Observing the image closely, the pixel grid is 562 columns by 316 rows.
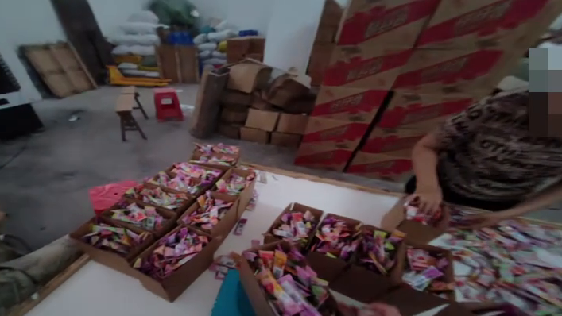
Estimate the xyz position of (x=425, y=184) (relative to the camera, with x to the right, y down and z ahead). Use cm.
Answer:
(54.3, 15.0, 110.2)

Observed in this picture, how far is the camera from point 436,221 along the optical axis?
3.312 feet

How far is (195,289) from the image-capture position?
64.2 centimetres

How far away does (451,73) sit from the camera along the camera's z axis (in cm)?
203.0

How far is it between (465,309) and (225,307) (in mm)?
477

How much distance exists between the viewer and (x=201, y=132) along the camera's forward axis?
318.7cm

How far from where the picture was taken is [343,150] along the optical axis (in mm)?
2684

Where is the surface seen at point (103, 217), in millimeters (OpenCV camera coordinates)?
(-558, 239, 663)

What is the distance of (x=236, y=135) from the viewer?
342.4cm

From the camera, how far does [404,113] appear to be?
7.639ft

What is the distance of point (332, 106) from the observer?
95.43 inches

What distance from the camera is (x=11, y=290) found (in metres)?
0.551

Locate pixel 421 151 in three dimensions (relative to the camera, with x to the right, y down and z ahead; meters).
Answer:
(0.535, -0.014, 1.165)
